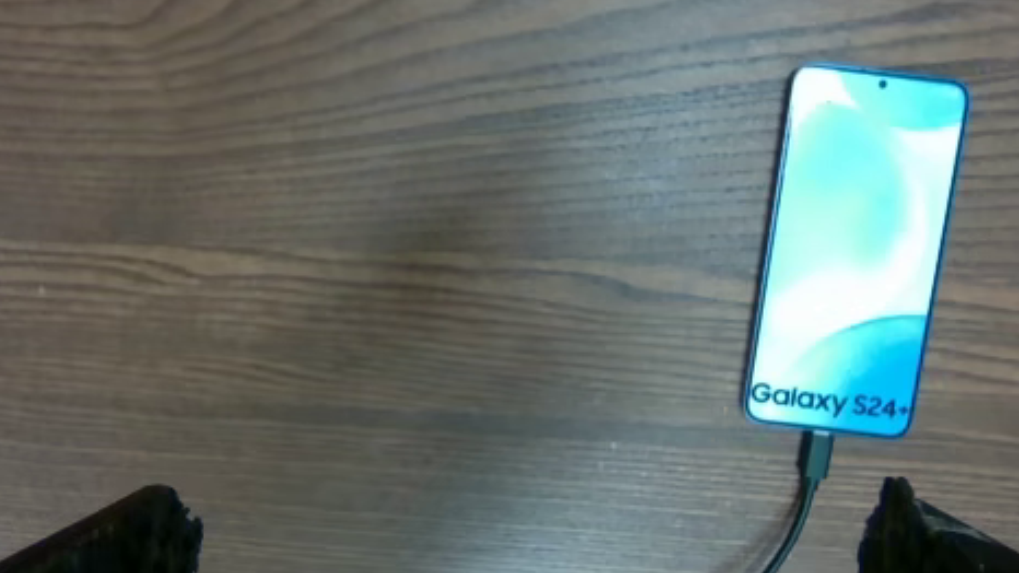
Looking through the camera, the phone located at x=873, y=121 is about 30 cm away.
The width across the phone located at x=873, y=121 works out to 8 cm.
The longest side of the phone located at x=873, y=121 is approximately 16 cm.
